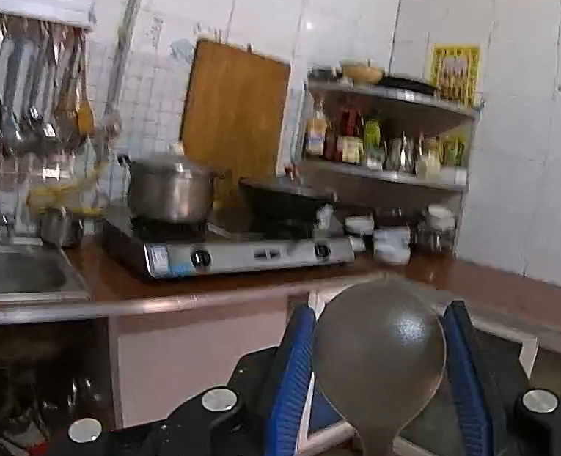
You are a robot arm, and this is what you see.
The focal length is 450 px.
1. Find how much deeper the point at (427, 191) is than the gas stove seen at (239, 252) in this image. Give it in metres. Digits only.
0.74
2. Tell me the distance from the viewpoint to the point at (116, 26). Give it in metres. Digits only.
1.28
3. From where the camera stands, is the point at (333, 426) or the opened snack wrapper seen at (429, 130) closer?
Not in view.
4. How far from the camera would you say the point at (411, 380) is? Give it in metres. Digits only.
0.10
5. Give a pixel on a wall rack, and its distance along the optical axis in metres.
(26, 83), 1.11 metres
